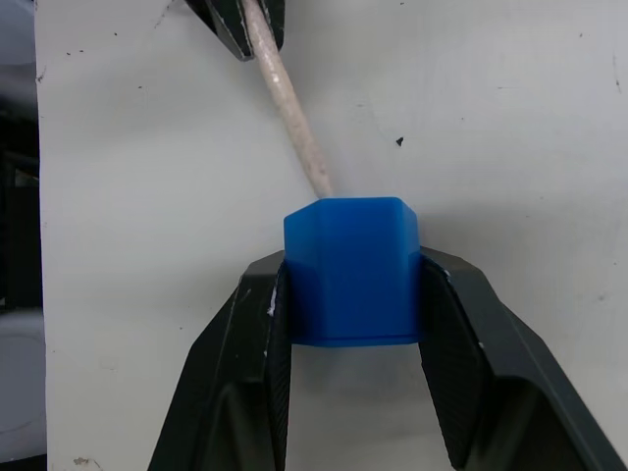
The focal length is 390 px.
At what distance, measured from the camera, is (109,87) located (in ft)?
0.373

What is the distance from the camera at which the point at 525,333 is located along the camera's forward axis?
62mm

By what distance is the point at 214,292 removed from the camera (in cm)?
10.1

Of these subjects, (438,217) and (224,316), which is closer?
(224,316)

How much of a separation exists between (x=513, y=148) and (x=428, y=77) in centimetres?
3.0

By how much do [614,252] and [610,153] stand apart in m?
0.026

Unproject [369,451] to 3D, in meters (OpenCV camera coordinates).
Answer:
(0.012, 0.047, 0.081)

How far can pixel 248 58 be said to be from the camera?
0.281 feet

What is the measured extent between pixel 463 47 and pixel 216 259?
0.295 ft

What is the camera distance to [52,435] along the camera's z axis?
99 millimetres

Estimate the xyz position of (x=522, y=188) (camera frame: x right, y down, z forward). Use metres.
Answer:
(0.054, -0.011, 0.098)

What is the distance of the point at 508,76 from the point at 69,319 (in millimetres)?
138

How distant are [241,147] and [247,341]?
0.061 meters

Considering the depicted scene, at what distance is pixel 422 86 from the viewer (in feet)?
0.345

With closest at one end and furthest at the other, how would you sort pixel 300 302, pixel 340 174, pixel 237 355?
pixel 237 355 → pixel 300 302 → pixel 340 174

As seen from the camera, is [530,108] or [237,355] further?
[530,108]

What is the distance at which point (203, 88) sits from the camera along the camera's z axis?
11.0cm

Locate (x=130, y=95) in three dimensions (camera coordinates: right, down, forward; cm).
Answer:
(-5.4, -4.0, 11.3)

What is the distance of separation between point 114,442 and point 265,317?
0.218 ft

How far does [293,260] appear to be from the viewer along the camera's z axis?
0.086 meters

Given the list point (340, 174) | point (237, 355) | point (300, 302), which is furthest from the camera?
point (340, 174)

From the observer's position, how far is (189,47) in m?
0.113

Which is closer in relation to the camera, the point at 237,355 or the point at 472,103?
the point at 237,355
